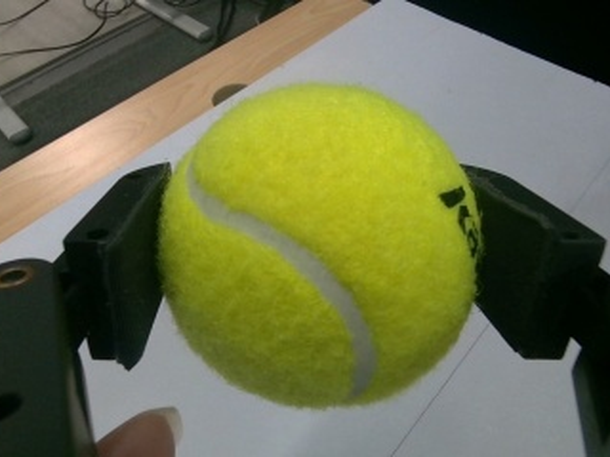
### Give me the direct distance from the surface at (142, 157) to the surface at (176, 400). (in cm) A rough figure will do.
21 cm

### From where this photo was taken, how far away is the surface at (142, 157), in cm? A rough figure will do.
35 cm

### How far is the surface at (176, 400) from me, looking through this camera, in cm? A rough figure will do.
24 cm

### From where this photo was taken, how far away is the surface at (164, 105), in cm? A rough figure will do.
43 cm

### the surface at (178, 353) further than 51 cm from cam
no

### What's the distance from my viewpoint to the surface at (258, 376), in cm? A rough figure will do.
8 cm

